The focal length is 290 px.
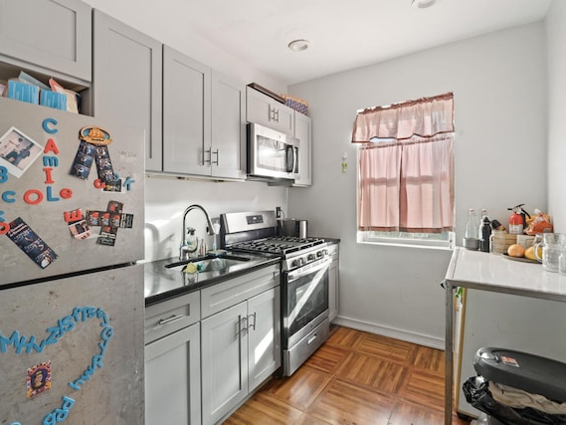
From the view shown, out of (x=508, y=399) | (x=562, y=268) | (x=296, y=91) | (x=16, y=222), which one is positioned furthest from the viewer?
(x=296, y=91)

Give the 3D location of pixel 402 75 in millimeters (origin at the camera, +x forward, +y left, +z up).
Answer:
(2832, -1138, 1310)

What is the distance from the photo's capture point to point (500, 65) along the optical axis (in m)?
2.43

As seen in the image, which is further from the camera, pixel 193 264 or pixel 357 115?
pixel 357 115

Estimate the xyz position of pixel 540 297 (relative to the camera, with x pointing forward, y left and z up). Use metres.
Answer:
(1.32, -1.13, -0.37)

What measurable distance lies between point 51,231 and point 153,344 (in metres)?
0.68

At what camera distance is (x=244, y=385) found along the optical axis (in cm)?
187

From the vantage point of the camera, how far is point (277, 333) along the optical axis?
2.18 meters

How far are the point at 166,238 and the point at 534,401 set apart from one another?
2117mm

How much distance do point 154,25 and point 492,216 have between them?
9.83ft

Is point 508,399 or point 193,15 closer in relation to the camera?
point 508,399

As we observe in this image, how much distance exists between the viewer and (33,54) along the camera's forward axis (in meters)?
1.15

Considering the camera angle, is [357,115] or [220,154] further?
[357,115]

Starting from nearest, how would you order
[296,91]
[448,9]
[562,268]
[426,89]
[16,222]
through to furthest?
[16,222] < [562,268] < [448,9] < [426,89] < [296,91]

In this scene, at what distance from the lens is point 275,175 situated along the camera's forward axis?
258 centimetres

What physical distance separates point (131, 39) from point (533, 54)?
2.87 metres

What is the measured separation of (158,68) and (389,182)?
222 cm

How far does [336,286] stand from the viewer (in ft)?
10.3

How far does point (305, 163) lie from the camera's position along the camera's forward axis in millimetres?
3205

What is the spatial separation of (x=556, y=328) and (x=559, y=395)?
0.71 meters

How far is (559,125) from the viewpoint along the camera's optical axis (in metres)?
1.94

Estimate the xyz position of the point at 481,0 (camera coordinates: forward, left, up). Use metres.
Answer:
(2.05, -1.36, 1.45)

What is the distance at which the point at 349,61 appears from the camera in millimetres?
2896
